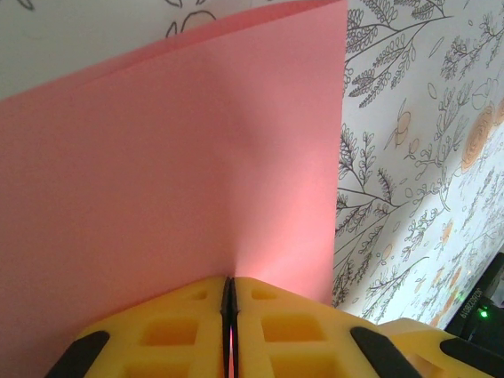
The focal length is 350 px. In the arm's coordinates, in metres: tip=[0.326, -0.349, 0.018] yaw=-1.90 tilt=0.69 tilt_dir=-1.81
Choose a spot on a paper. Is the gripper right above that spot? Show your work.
Paper: at (169, 166)
Where the gripper would land: (229, 291)
Gap right in the image ≈ -0.016 m
Gap up in the image ≈ 0.042 m
Image right, in the arm's axes = (cos(yaw), sin(yaw)) = (cos(-1.90), sin(-1.90)) = (-0.323, -0.946)
Image up, in the arm's axes = (-sin(yaw), cos(yaw)) = (0.946, -0.323)
Move = gap right × image right + gap up × image up = -0.016 × (-0.323, -0.946) + 0.042 × (0.946, -0.323) = (0.045, 0.002) m
Goal = tip + move = (0.326, -0.349) + (0.045, 0.002) = (0.371, -0.347) m
Length of the move = √(0.045² + 0.002²) = 0.045 m
Lined up (within 0.02 m)? 0.045 ≥ 0.02, so no
